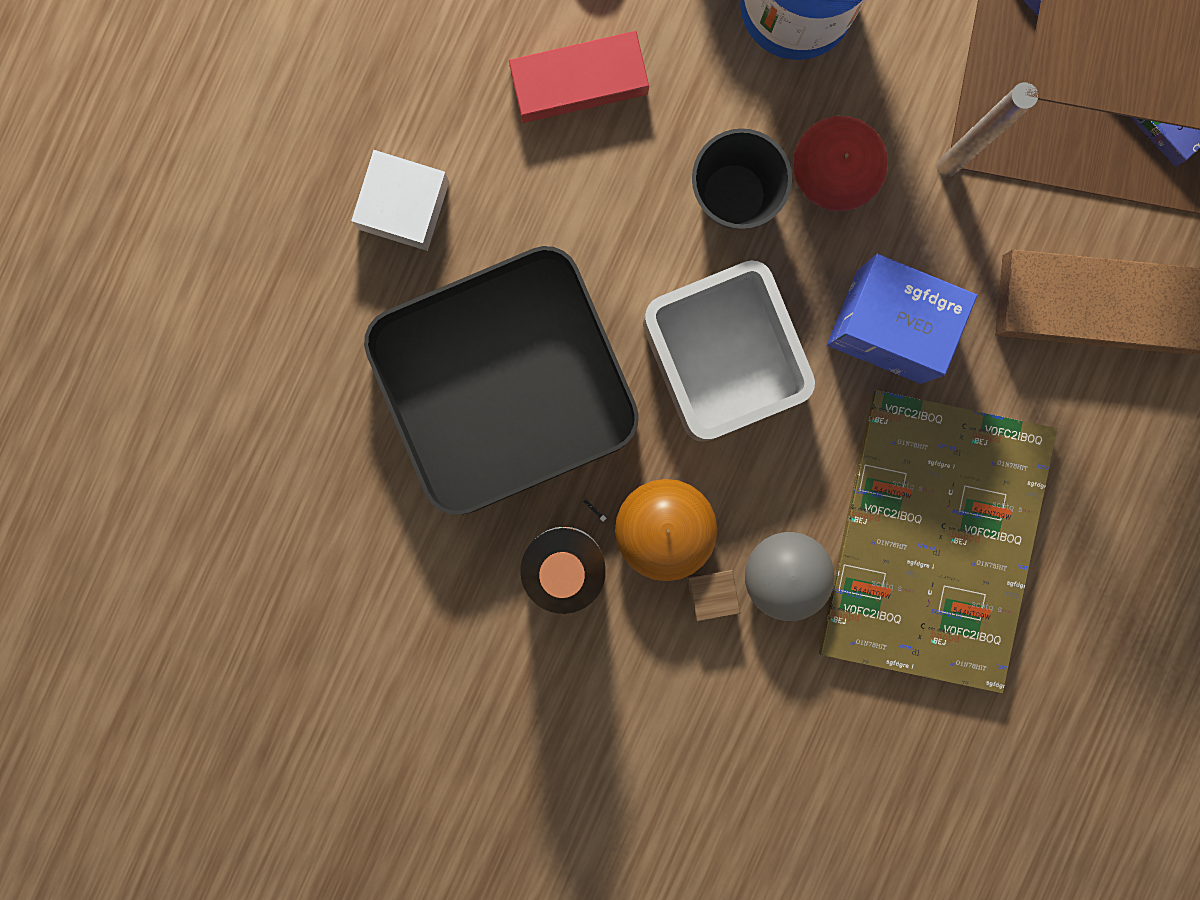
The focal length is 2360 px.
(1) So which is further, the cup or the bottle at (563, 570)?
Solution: the cup
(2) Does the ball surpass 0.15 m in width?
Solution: no
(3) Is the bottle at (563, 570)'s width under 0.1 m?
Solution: yes
